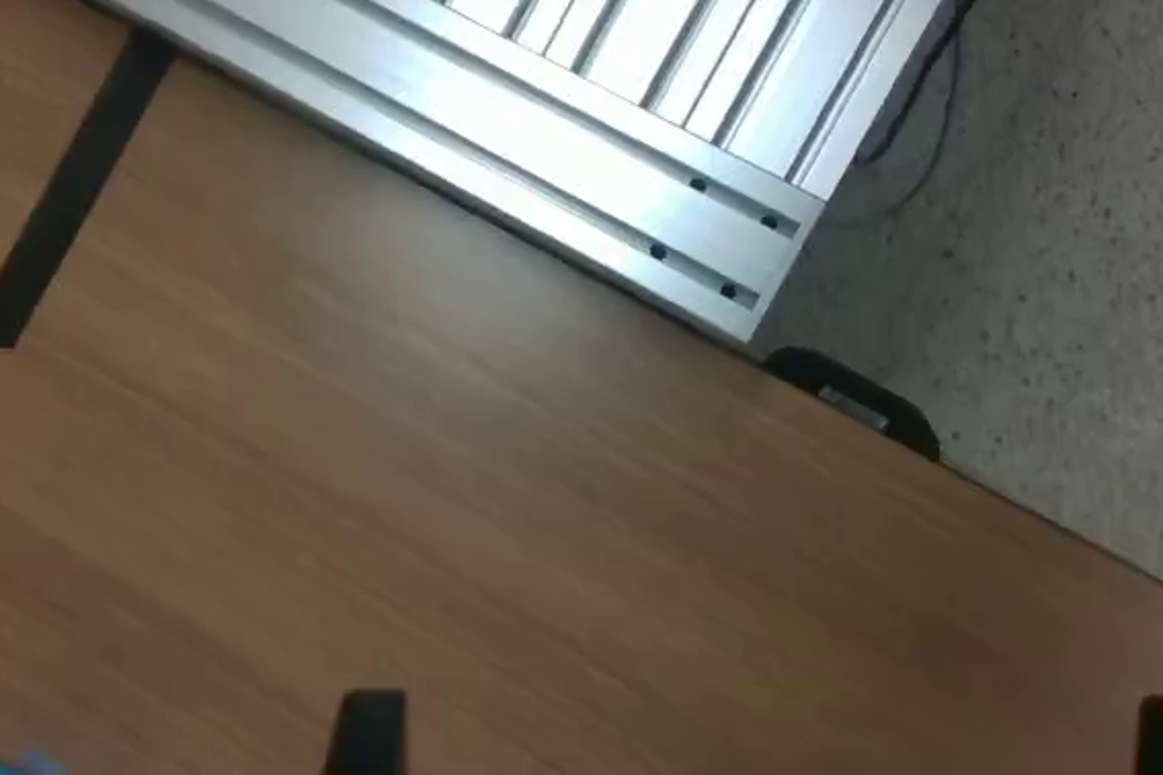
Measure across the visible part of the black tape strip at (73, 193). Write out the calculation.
True span ≈ 2.2 cm
Endpoints: (50, 181), (93, 204)
Apparent span = √((93 - 50)² + (204 - 181)²) = 49 px
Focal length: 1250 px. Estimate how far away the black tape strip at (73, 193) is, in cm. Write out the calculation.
Depth = focal length · true span / apparent span = 1250 · 2.2 / 49 = 56.1 cm
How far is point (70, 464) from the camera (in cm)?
54.9
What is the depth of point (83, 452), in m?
0.549
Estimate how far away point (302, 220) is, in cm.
54.4
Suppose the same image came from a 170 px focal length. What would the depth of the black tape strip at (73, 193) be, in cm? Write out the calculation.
Depth = focal length · true span / apparent span = 170 · 2.2 / 49 = 7.6 cm
